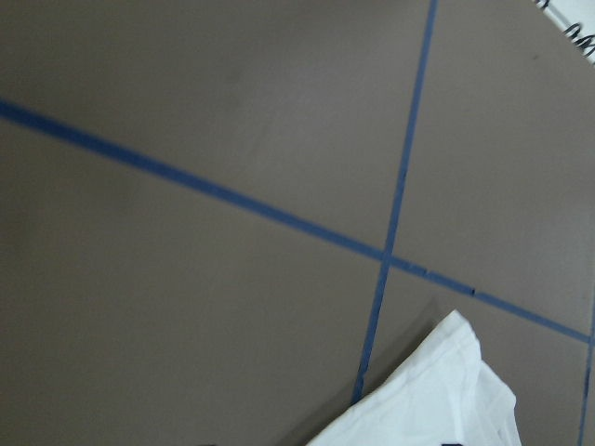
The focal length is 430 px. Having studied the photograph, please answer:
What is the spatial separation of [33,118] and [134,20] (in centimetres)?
8.8

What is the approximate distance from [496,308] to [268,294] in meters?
0.279

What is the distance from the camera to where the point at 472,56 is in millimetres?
464

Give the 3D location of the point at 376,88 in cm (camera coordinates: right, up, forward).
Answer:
(7.0, 12.1, 38.2)

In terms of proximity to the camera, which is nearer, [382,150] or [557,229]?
[382,150]

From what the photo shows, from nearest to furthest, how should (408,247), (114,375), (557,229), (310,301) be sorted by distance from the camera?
(114,375), (310,301), (408,247), (557,229)

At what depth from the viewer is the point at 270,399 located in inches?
12.09

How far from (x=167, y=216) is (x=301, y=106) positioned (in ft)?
0.446

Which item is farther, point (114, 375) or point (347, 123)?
point (347, 123)

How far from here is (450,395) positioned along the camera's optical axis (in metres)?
0.401

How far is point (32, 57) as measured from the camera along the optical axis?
0.779 feet

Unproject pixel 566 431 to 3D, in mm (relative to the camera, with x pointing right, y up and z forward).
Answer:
(333, -256, 532)

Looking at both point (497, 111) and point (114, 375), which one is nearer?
point (114, 375)

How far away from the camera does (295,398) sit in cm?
31.9

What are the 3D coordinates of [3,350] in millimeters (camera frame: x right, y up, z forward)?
(-153, -65, 223)

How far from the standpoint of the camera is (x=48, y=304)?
0.235m

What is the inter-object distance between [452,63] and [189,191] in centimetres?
31.5

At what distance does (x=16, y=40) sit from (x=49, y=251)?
116 mm

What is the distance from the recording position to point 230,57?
304mm

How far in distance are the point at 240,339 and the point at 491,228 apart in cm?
30.6

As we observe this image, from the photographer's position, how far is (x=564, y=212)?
0.554 metres

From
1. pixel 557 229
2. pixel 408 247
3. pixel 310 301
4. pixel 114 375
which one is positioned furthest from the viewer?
pixel 557 229

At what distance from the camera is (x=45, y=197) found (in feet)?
0.779
